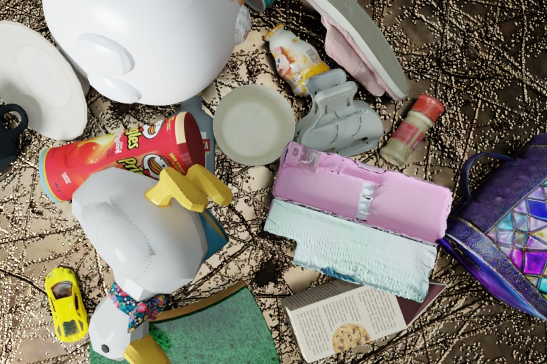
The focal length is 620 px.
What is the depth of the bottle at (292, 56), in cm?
89.7
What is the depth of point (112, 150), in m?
0.804
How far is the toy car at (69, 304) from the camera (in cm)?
88.5
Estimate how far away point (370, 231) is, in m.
0.798
